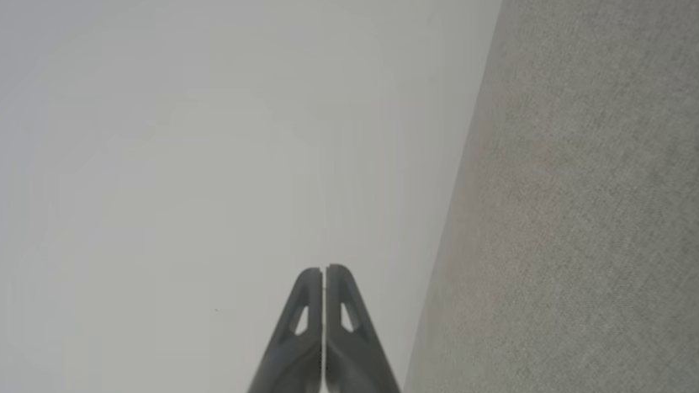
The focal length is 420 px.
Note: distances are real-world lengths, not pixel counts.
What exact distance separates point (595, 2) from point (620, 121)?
0.07 metres

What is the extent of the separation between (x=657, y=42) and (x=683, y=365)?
12.5 cm

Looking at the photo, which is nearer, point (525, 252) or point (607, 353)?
point (607, 353)

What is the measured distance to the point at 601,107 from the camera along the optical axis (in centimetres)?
20.4

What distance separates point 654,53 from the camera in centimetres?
17.4

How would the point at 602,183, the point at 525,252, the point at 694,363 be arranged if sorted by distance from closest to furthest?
the point at 694,363, the point at 602,183, the point at 525,252

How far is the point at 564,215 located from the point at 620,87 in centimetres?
7.1

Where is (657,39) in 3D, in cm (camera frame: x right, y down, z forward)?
(12.3, -6.3, 17.3)

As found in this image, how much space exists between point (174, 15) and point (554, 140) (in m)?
0.40

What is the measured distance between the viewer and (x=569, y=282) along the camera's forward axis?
0.734 ft

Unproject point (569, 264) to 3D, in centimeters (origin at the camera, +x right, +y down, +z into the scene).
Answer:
(11.5, 3.6, 22.4)

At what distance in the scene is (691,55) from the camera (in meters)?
0.16

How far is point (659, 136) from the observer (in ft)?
0.56

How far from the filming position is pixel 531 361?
10.18 inches

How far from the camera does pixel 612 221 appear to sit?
0.19m

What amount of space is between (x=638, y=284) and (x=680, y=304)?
0.068 ft

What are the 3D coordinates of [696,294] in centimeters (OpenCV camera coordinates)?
(12.3, 3.5, 15.2)

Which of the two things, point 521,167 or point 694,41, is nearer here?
point 694,41

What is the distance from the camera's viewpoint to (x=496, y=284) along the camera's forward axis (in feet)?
1.02

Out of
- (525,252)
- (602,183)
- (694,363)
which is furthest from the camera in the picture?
(525,252)

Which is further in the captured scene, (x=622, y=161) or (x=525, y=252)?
(x=525, y=252)

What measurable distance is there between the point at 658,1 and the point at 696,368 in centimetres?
14.2

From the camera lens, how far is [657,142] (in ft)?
0.56
